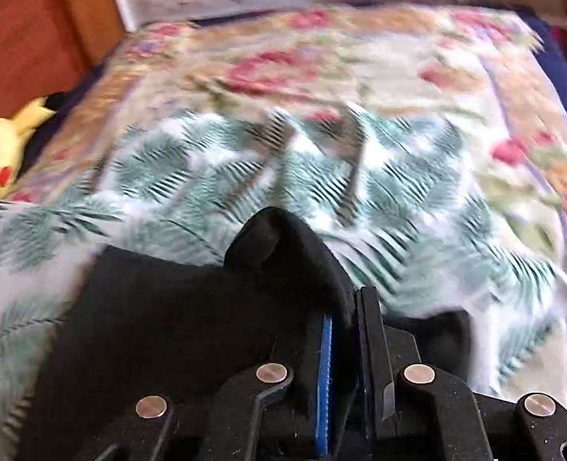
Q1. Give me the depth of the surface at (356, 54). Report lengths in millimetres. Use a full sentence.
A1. The surface at (356, 54) appears at a camera distance of 933 mm.

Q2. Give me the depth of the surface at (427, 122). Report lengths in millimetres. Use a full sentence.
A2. The surface at (427, 122) appears at a camera distance of 699 mm.

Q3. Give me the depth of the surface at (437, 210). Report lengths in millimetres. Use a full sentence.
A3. The surface at (437, 210) appears at a camera distance of 553 mm.

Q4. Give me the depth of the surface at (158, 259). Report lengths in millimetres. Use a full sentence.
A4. The surface at (158, 259) appears at a camera distance of 268 mm.

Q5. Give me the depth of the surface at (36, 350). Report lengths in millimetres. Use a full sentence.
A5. The surface at (36, 350) appears at a camera distance of 253 mm.

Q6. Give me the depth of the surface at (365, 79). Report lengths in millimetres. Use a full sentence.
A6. The surface at (365, 79) appears at a camera distance of 849 mm.

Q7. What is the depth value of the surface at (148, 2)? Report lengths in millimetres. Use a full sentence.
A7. The distance between the lens and the surface at (148, 2) is 1854 mm.

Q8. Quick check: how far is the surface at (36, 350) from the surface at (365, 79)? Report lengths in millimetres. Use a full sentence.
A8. Measured point to point, the surface at (36, 350) and the surface at (365, 79) are 829 mm apart.

